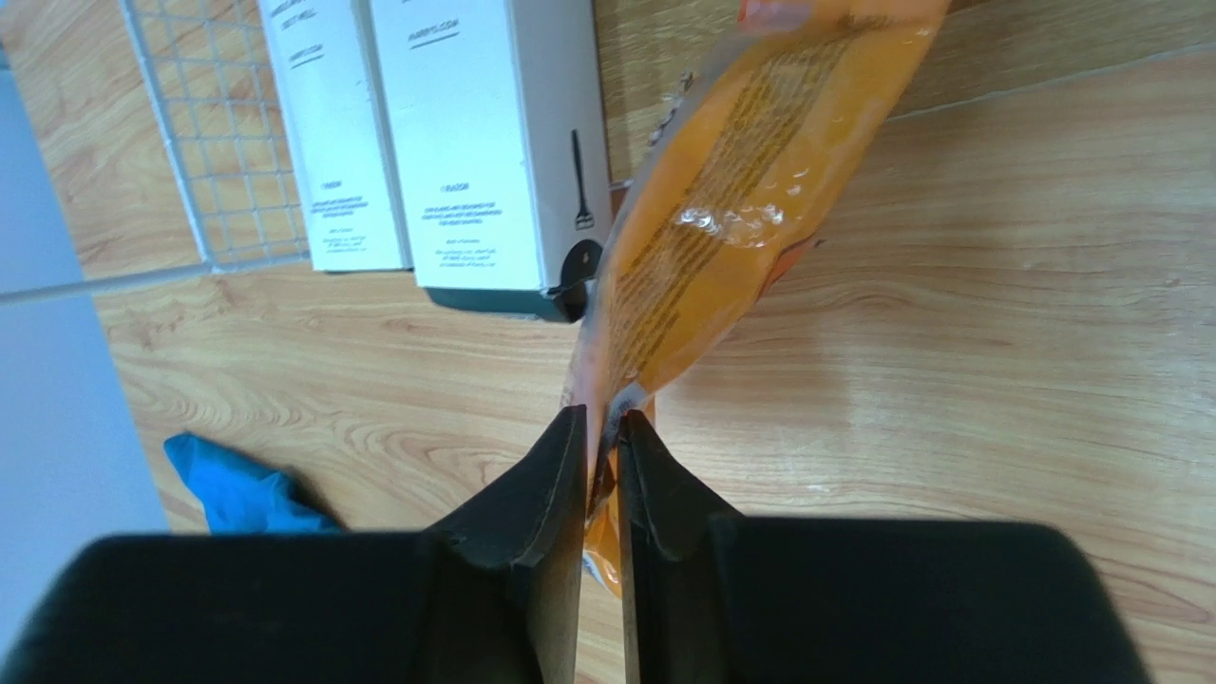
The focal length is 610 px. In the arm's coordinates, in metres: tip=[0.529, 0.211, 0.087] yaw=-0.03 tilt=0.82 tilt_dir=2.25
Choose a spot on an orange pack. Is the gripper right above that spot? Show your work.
Orange pack: at (728, 185)
Where the gripper would land: (715, 344)
Offset right in the image ≈ 0.029 m
Offset up in the image ≈ 0.054 m
Image right, in the arm's axes = (cos(yaw), sin(yaw)) = (cos(-0.03), sin(-0.03)) = (1.000, -0.030)
Image up, in the arm's axes = (-sin(yaw), cos(yaw)) = (0.030, 1.000)
Move = offset right × image right + offset up × image up = 0.029 × (1.000, -0.030) + 0.054 × (0.030, 1.000) = (0.031, 0.053) m
Target = tip + move = (0.529, 0.211) + (0.031, 0.053) = (0.560, 0.264) m
Length of the move = √(0.031² + 0.053²) = 0.061 m
Lined up (within 0.02 m)? 0.061 ≥ 0.02, so no
